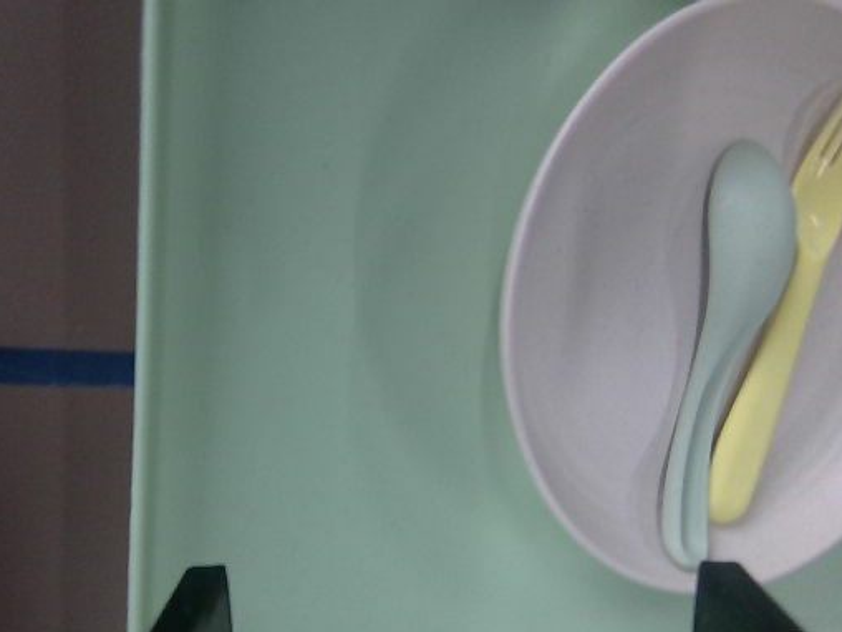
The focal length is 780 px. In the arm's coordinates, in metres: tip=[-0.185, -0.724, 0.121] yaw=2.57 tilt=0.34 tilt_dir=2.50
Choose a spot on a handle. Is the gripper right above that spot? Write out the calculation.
Handle: pixel (750, 423)
Spot straight below the gripper: (358, 465)
Offset right in the image ~ 0.146 m
Offset up in the image ~ -0.002 m
Image right, in the arm's axes = (cos(yaw), sin(yaw)) = (cos(2.57), sin(2.57)) = (-0.841, 0.541)
Image up, in the arm's axes = (-sin(yaw), cos(yaw)) = (-0.541, -0.841)
Move = offset right * image right + offset up * image up = 0.146 * (-0.841, 0.541) + (-0.002) * (-0.541, -0.841) = (-0.122, 0.081) m
Target = tip + move = (-0.185, -0.724) + (-0.122, 0.081) = (-0.307, -0.643) m
Distance to move = sqrt((-0.122)**2 + 0.081**2) = 0.146 m
Lined up (within 0.02 m)? 0.146 >= 0.02, so no
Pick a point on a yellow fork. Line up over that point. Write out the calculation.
Yellow fork: pixel (831, 170)
Spot straight below the gripper: (358, 465)
Offset right in the image ~ 0.177 m
Offset up in the image ~ 0.087 m
Image right, in the arm's axes = (cos(yaw), sin(yaw)) = (cos(2.57), sin(2.57)) = (-0.841, 0.541)
Image up, in the arm's axes = (-sin(yaw), cos(yaw)) = (-0.541, -0.841)
Move = offset right * image right + offset up * image up = 0.177 * (-0.841, 0.541) + 0.087 * (-0.541, -0.841) = (-0.196, 0.023) m
Target = tip + move = (-0.185, -0.724) + (-0.196, 0.023) = (-0.381, -0.701) m
Distance to move = sqrt((-0.196)**2 + 0.023**2) = 0.197 m
Already lined up (within 0.02 m)? 0.197 >= 0.02, so no
